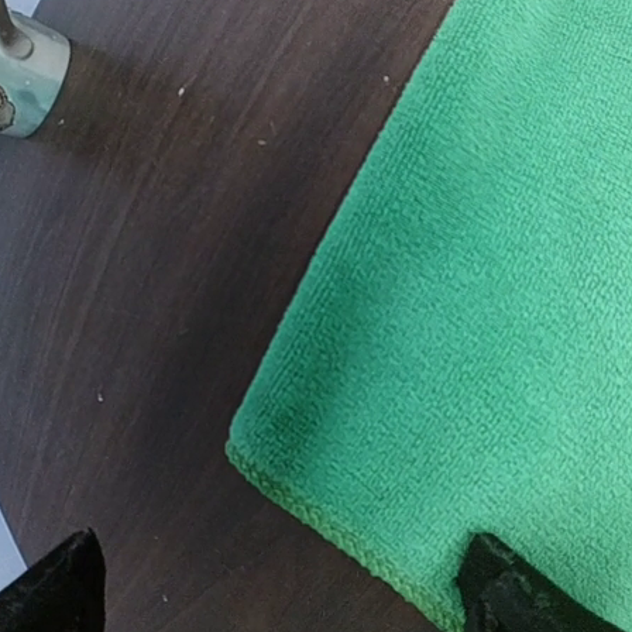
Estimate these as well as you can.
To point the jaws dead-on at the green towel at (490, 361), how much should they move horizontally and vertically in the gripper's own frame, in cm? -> right: 4.3 cm, up: 4.1 cm
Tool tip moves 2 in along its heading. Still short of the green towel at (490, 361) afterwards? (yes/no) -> no
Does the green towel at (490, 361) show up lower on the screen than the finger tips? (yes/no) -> no
